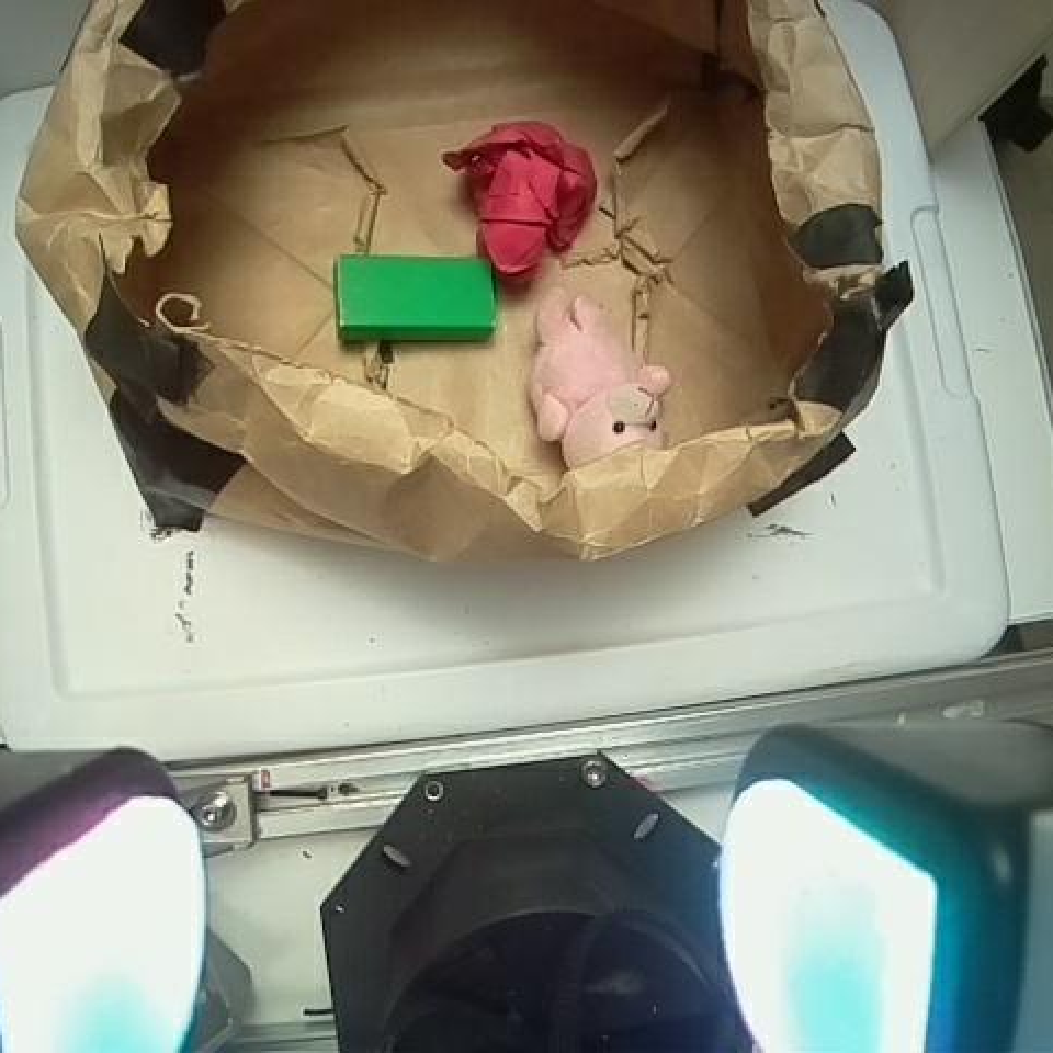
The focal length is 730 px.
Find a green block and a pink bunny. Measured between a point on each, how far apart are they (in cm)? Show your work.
Green block: at (391, 297), depth ≈ 29.1 cm
Pink bunny: at (591, 393), depth ≈ 27.3 cm
Difference in the image plane ≈ 8.8 cm
Depth difference = 29.1 - 27.3 = 1.8 cm
Straight-line distance = √(difference in the image plane² + depth difference²) = √(8.8² + 1.8²) = 9.0 cm
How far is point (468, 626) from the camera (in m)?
0.294
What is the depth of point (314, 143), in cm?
31.3
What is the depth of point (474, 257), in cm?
30.7
